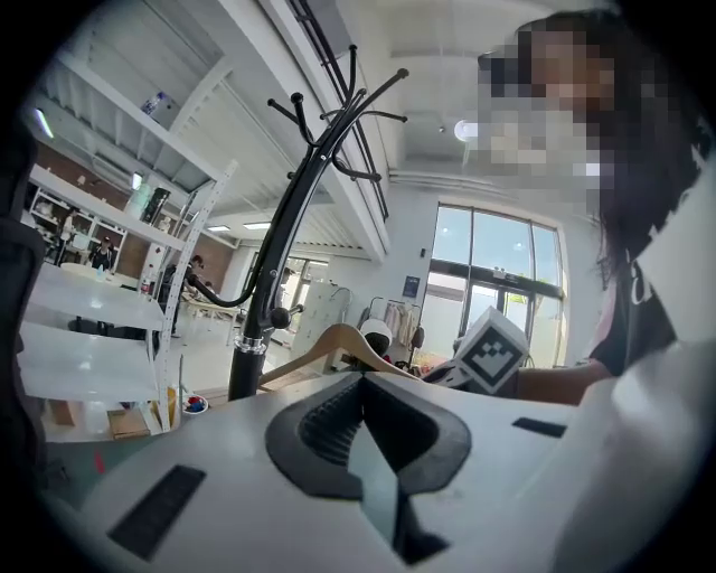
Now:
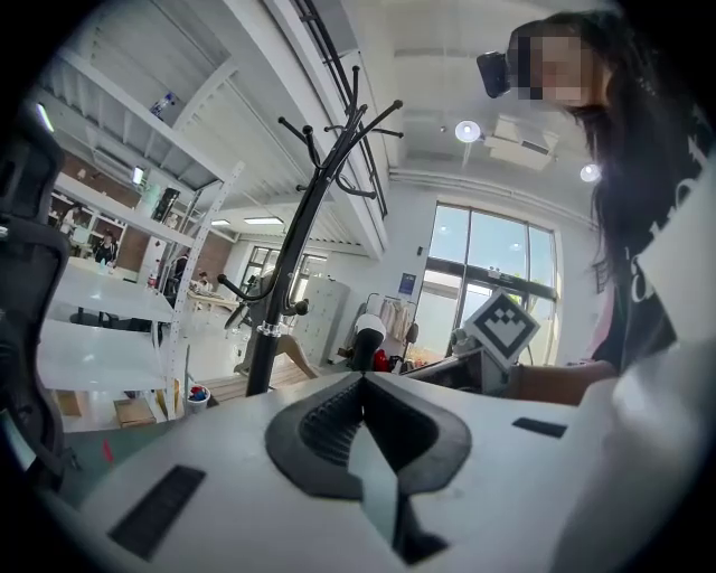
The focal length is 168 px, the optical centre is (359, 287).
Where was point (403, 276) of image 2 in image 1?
[406, 279]
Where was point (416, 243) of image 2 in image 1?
[419, 245]
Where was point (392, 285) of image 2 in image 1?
[395, 289]
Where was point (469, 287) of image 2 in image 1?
[474, 288]
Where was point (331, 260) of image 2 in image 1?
[333, 264]
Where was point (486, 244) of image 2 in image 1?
[489, 245]
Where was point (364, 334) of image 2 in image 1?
[368, 338]
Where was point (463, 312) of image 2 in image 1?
[469, 315]
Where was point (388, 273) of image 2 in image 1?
[392, 276]
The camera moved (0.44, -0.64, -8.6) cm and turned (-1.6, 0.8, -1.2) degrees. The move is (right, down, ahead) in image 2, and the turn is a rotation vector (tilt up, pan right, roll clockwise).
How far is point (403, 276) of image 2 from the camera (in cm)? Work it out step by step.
In image 1: (406, 279)
Lens distortion: small
Corrected for the turn = (406, 279) rotated by (1.6, -0.8, 1.2) degrees = (404, 275)
Parallax in x = 404 - 403 = 1 px, too small to triangulate
Estimated depth ~ 364.6 cm
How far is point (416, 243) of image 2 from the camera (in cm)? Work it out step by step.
In image 1: (419, 245)
Lens distortion: small
Corrected for the turn = (419, 245) rotated by (1.6, -0.8, 1.2) degrees = (418, 241)
Parallax in x = 418 - 416 = 2 px, too small to triangulate
Estimated depth ~ 374.2 cm
